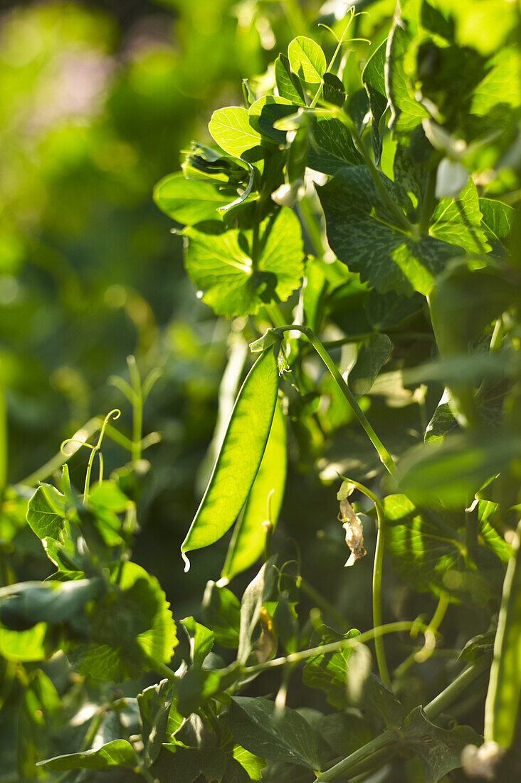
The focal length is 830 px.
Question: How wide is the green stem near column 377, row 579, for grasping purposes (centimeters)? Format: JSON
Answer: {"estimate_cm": 0.2}

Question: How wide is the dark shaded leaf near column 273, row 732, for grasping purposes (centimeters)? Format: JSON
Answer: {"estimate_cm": 1.8}

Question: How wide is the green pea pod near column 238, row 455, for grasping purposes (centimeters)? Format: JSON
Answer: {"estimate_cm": 1.3}

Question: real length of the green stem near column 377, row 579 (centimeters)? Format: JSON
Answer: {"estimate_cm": 6.7}

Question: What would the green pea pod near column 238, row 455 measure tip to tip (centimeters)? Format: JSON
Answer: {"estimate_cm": 7.9}

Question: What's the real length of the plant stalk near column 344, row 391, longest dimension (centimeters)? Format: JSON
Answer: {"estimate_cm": 5.6}

